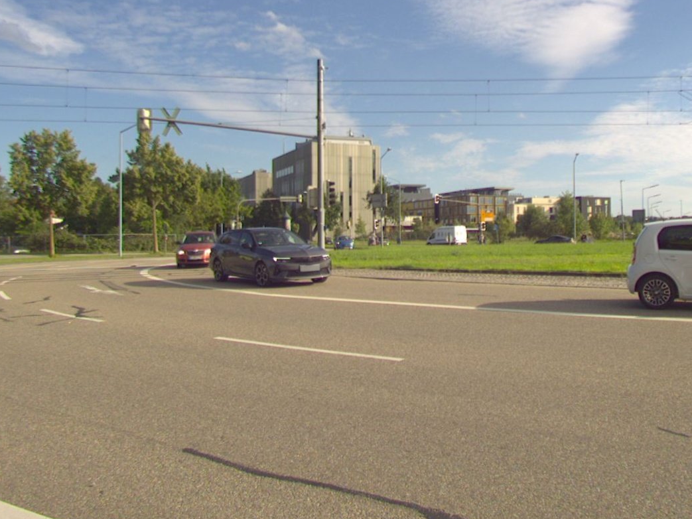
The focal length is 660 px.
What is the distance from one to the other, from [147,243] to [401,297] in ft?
199

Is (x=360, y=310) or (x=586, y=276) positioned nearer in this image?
(x=360, y=310)

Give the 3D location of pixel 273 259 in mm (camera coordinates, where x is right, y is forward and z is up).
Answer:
(-1759, 16551, 5)

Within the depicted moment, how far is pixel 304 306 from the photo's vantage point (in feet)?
41.5

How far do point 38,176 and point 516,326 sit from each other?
158 ft

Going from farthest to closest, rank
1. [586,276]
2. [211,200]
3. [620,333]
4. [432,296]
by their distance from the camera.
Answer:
[211,200] > [586,276] > [432,296] > [620,333]

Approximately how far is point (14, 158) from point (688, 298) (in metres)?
47.5

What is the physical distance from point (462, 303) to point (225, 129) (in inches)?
741

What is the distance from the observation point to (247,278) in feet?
55.7

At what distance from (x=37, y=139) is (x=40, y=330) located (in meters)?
43.3

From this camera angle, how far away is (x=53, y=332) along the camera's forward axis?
10.2m

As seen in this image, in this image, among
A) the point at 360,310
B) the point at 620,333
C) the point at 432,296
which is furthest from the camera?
the point at 432,296

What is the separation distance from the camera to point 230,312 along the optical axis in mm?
12043

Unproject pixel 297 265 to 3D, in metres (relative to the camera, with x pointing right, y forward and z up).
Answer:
(-1.18, 16.77, -0.14)

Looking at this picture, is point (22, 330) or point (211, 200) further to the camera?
point (211, 200)

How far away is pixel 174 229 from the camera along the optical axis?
74801 millimetres

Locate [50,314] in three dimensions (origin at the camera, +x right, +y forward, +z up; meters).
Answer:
(-5.41, 12.73, -0.96)

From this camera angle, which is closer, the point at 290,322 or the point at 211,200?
the point at 290,322

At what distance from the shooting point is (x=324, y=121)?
29096mm

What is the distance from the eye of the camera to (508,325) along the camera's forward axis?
9433 millimetres

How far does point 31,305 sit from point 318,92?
1741 cm

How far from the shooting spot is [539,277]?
16642mm

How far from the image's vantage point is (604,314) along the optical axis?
1018 centimetres
